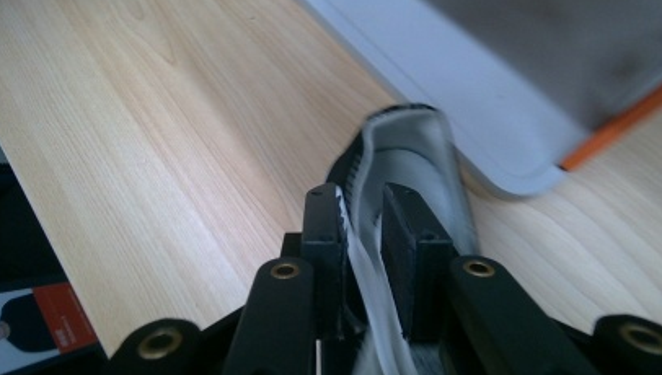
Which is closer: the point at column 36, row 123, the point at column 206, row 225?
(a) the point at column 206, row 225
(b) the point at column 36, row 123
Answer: a
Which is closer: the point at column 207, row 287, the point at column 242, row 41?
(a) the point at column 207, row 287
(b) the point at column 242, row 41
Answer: a
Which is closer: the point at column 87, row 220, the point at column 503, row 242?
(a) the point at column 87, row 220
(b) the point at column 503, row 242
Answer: b
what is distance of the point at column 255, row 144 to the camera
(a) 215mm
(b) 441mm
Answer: a
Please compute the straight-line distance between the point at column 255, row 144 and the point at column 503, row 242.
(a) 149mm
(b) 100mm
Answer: a
